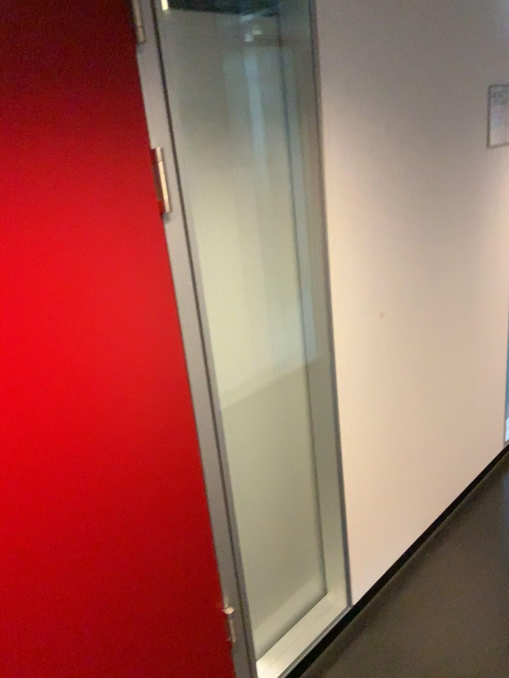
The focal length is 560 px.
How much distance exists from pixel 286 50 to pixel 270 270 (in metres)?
0.55

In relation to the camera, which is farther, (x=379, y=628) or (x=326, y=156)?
(x=379, y=628)

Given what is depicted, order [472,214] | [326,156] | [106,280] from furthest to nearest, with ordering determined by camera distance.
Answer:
[472,214], [326,156], [106,280]

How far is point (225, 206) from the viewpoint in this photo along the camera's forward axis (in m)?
1.38

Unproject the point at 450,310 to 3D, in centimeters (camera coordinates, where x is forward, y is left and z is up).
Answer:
(211, -74, 8)

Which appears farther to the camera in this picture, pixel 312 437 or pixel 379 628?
pixel 379 628

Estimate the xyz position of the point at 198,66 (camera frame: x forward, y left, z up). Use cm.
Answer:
(122, 12, 58)

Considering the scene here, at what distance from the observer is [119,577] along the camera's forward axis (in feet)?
3.90

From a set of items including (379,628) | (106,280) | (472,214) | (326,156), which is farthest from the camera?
(472,214)

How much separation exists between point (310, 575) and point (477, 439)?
1.04 meters

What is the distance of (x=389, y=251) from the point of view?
1.75 metres

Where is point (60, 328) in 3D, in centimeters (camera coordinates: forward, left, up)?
(102, 35, 1)

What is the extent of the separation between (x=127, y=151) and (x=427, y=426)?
5.14 feet

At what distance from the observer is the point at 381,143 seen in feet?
5.32

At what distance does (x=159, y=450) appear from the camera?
1.22 metres

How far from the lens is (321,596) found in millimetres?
1895

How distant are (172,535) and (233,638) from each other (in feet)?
1.40

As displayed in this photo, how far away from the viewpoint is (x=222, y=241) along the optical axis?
1389 millimetres

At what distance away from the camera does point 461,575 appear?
209 cm

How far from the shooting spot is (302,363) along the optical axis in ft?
5.52

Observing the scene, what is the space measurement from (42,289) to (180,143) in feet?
1.36

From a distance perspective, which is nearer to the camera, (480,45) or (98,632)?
(98,632)

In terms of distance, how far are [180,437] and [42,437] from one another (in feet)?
1.07
